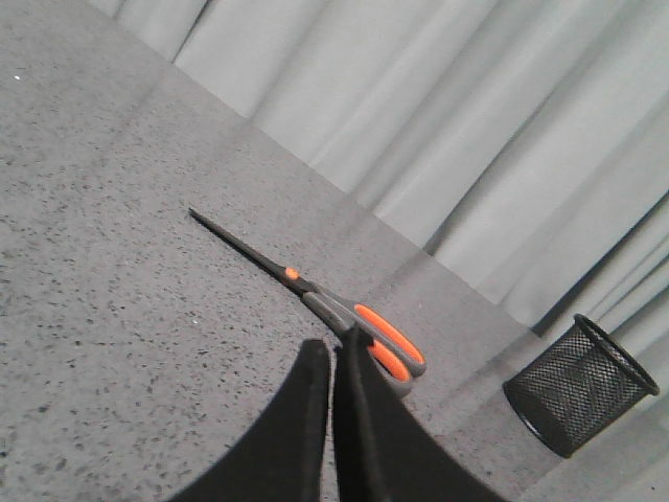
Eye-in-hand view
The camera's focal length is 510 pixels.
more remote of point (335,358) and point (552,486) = point (552,486)
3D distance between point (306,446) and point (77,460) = 127 mm
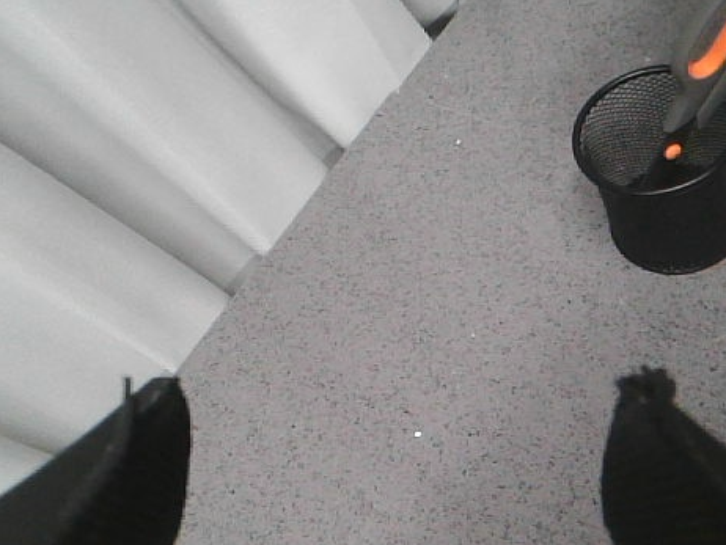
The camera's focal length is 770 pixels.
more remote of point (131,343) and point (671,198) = point (131,343)
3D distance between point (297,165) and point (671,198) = 308 mm
